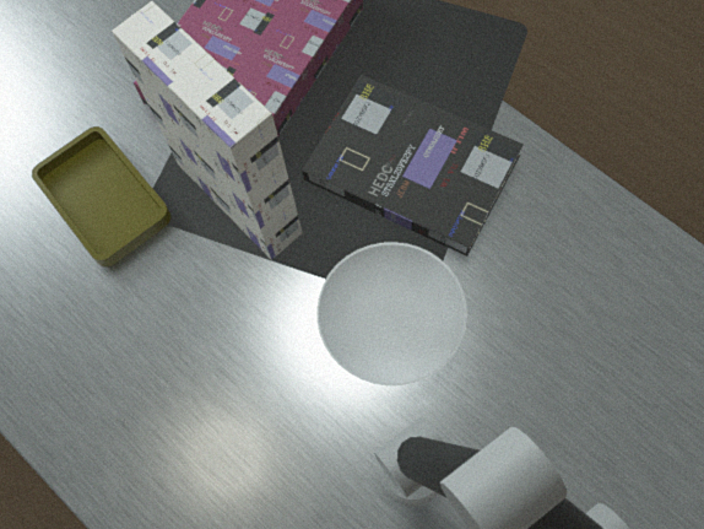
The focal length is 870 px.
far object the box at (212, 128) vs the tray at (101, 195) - the tray
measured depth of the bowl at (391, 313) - 104.9 cm
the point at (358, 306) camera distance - 105.4 cm
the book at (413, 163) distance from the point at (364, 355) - 25.2 cm
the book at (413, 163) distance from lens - 109.5 cm
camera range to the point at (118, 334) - 106.1 cm
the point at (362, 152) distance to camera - 110.4 cm
